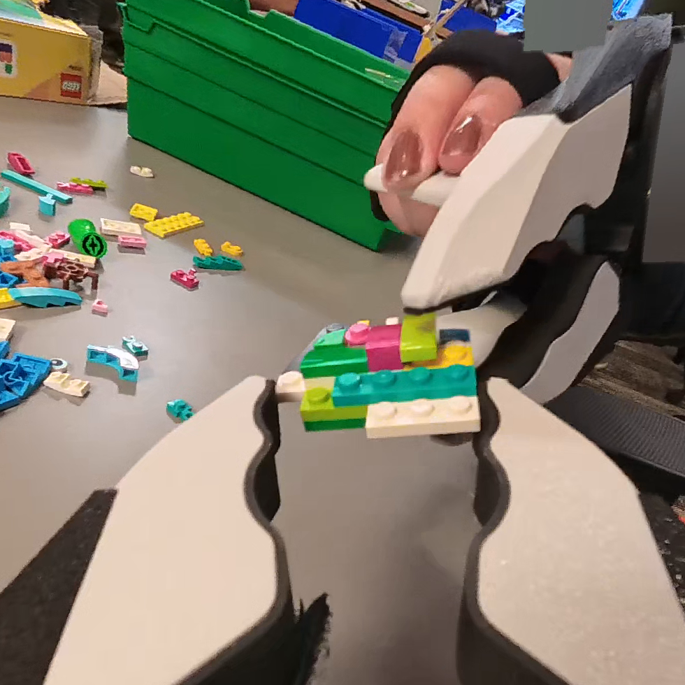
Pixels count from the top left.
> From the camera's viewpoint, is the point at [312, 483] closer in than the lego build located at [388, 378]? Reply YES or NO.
NO.
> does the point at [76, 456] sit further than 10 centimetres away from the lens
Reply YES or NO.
YES.
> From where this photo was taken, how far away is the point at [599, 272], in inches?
6.8 inches.
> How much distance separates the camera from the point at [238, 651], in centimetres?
6.3 centimetres.
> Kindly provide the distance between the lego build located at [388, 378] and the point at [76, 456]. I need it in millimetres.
158 millimetres.
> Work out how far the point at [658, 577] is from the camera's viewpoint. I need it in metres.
0.071 metres.
